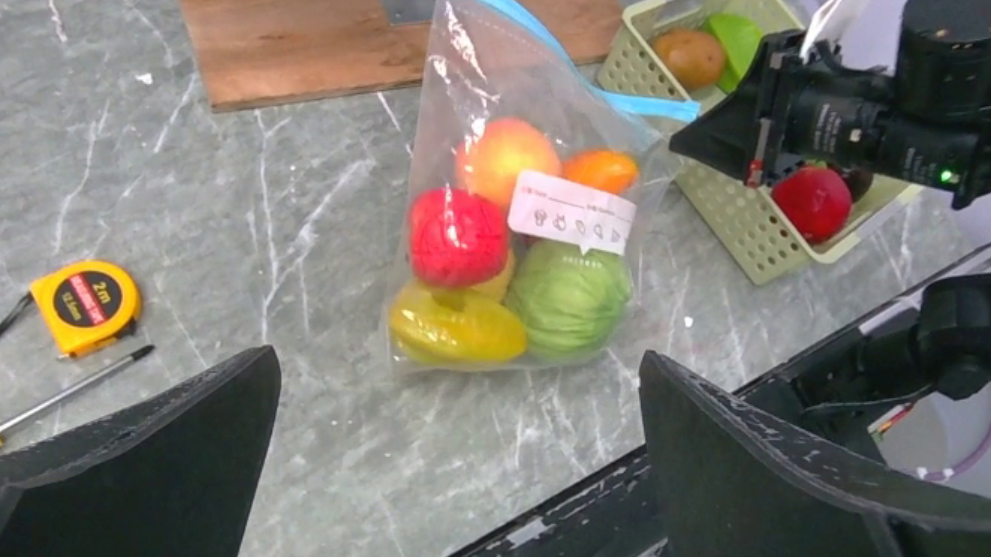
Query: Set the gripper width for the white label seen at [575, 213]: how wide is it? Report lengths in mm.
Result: 41 mm
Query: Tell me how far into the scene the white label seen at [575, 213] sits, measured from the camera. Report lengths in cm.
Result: 42.3 cm
